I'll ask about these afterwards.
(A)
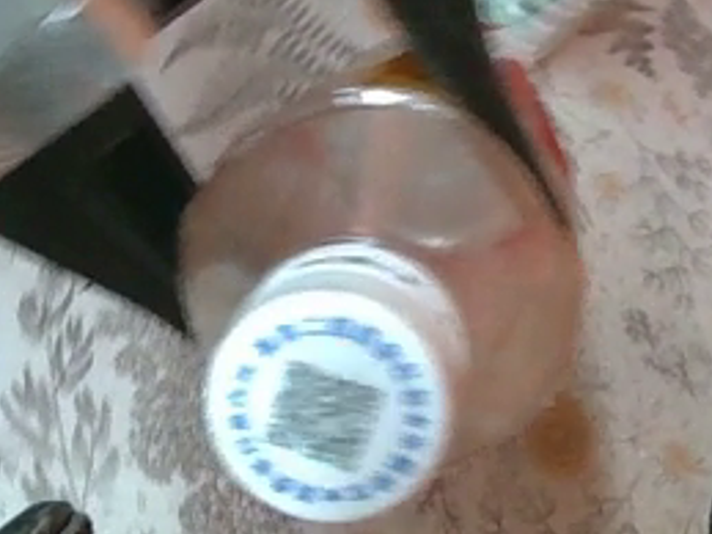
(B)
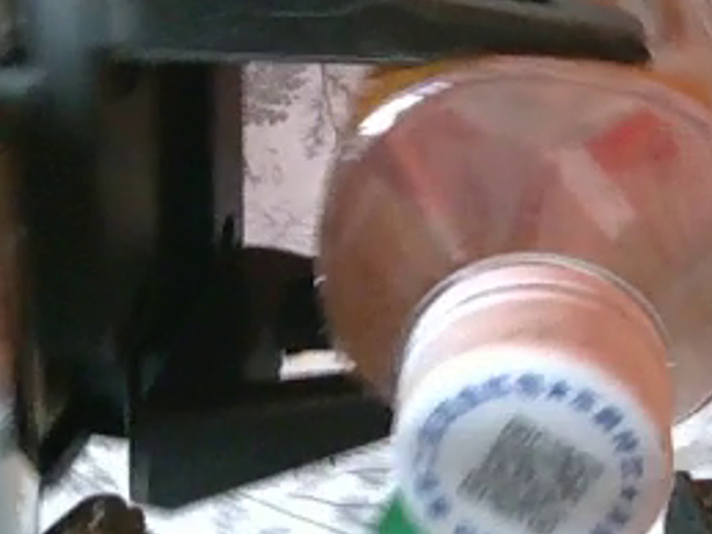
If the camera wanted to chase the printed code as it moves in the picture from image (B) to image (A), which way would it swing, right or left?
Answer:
left
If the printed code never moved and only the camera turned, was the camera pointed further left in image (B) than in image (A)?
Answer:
yes
